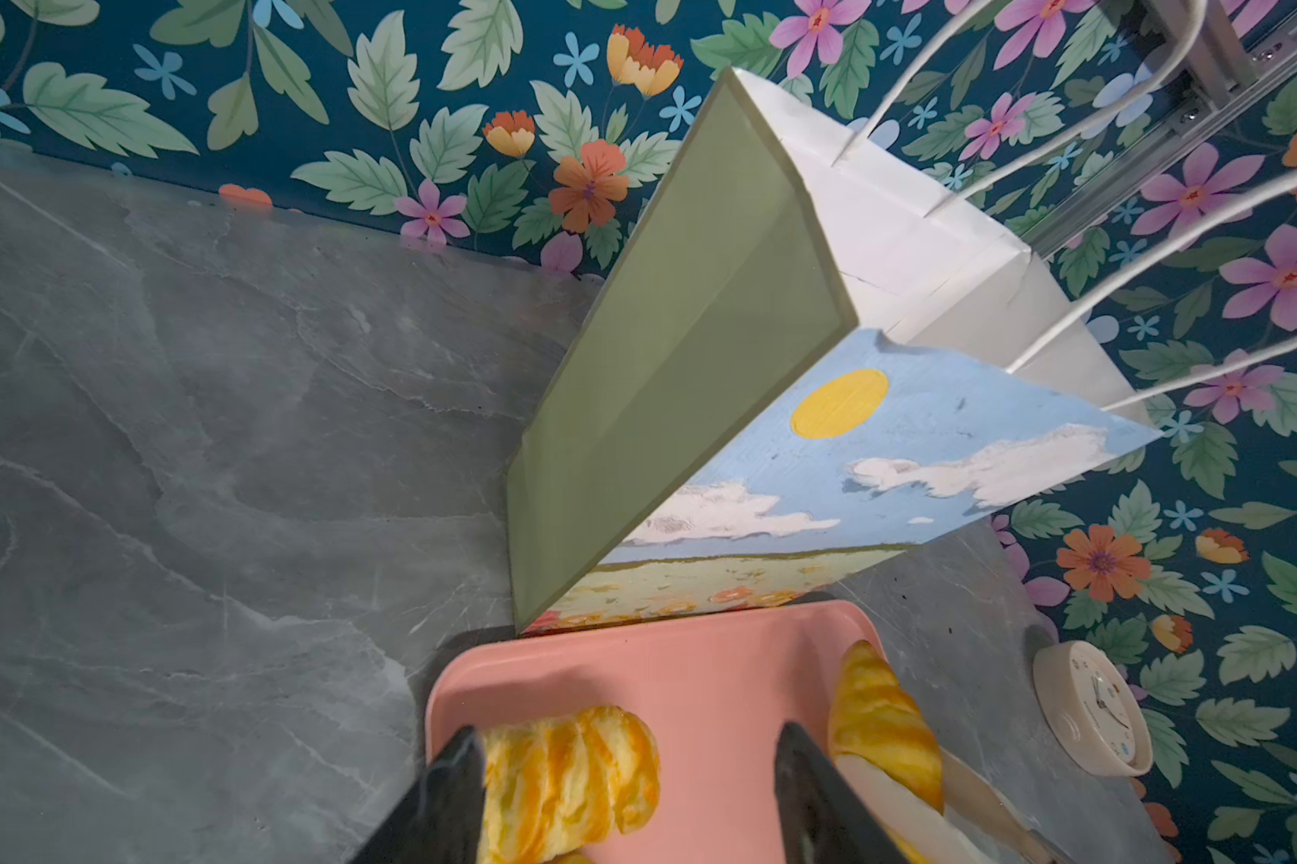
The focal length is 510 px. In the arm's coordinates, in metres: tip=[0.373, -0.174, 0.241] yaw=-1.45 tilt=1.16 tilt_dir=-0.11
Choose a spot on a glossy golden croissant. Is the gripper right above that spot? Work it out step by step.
Glossy golden croissant: pixel (569, 768)
Going straight down, the gripper lands at: (417, 826)
Offset right in the image: about 0.059 m
Offset up in the image: about 0.021 m
Image right, in the arm's axes = (cos(yaw), sin(yaw)) = (cos(-1.45), sin(-1.45)) = (0.121, -0.993)
Image up, in the arm's axes = (-sin(yaw), cos(yaw)) = (0.993, 0.121)
Move = offset right * image right + offset up * image up = 0.059 * (0.121, -0.993) + 0.021 * (0.993, 0.121) = (0.028, -0.056) m
Target = tip + move = (0.373, -0.174) + (0.028, -0.056) = (0.401, -0.230) m
Distance to move = sqrt(0.028^2 + (-0.056)^2) = 0.063 m
Lined up (within 0.02 m)? 0.063 >= 0.02, so no
